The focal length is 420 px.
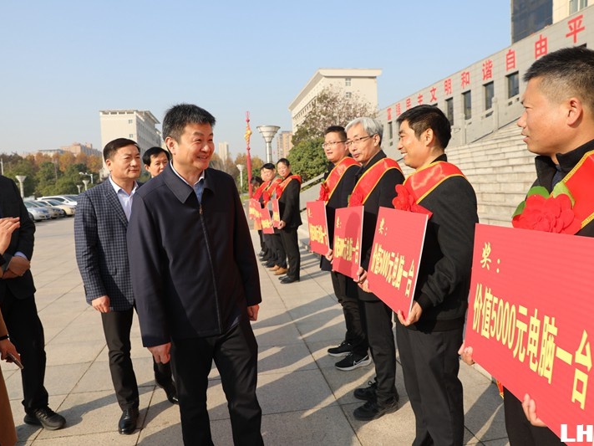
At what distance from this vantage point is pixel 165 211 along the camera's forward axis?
206cm

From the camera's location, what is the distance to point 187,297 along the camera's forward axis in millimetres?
2083

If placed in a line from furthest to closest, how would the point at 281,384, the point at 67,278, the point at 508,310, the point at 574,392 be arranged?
the point at 67,278 > the point at 281,384 > the point at 508,310 > the point at 574,392

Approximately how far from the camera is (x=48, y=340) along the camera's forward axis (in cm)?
475

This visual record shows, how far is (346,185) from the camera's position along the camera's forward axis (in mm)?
3693

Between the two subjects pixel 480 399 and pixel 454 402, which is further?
pixel 480 399

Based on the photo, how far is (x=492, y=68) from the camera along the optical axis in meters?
23.7

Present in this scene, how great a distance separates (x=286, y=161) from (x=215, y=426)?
17.5 ft

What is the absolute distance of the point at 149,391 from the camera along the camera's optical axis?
11.4 feet

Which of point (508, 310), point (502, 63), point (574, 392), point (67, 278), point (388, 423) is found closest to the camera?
point (574, 392)

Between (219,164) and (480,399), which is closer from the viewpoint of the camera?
(480,399)

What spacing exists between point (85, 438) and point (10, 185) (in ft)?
6.16

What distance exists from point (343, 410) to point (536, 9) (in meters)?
48.6

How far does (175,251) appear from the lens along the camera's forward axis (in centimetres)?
206

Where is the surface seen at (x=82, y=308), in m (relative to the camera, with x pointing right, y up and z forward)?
(-3.11, -1.23, 6.10)

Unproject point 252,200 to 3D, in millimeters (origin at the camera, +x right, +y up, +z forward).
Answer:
(-911, 464, 8687)

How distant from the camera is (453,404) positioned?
2040 millimetres

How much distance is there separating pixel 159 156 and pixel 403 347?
299cm

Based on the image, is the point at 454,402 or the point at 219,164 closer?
the point at 454,402

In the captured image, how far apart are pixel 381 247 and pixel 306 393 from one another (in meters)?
1.55

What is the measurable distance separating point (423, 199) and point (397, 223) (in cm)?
18

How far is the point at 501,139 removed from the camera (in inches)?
529

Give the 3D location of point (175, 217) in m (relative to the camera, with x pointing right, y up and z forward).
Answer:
(-0.59, 0.03, 2.07)
